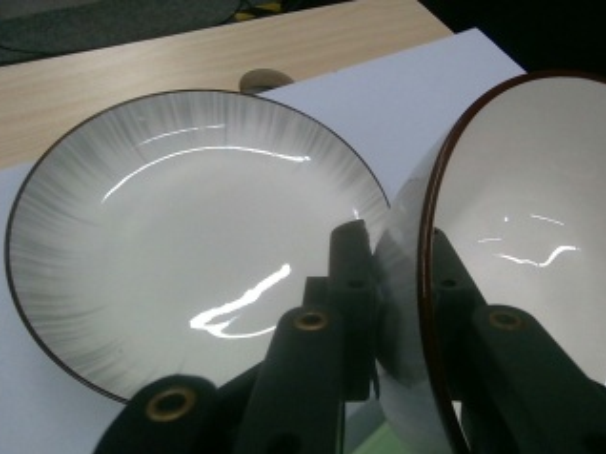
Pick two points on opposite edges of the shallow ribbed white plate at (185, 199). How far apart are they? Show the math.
Real span ≈ 17.3 cm
Opposite edges: (57, 362), (286, 109)
Apparent span = sqrt((286 - 57)^2 + (362 - 109)^2) = 341 px
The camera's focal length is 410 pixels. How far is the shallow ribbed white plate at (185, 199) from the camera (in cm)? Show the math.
Distance = focal length * real span / apparent span = 410 * 17.3 / 341 = 20.8 cm
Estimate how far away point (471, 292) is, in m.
0.072
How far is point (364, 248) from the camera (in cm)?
9.4
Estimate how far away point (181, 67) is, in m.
0.322
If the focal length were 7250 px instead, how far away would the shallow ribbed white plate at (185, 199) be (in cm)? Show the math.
Distance = focal length * real span / apparent span = 7250 * 17.3 / 341 = 367.8 cm
